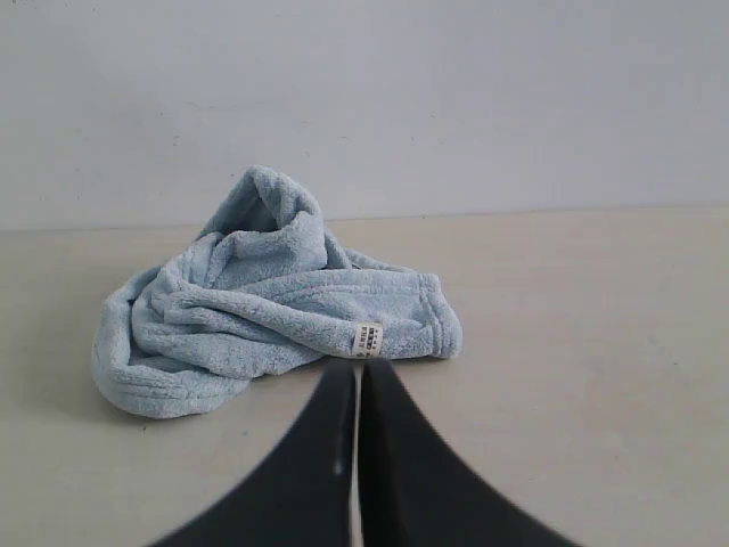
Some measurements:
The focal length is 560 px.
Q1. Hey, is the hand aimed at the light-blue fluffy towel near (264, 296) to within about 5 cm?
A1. No.

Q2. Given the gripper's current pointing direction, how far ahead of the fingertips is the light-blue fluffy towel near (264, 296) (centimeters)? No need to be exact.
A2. 29 cm.

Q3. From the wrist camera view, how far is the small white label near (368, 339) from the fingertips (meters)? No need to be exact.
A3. 0.29 m.

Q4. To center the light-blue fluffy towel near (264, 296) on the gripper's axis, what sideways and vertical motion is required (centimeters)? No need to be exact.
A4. Left: 7 cm, down: 11 cm.

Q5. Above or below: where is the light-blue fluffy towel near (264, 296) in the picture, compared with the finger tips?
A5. Above.

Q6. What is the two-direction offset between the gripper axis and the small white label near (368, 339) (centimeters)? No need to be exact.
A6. Right: 1 cm, down: 13 cm.

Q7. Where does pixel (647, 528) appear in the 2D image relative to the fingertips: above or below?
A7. Below.

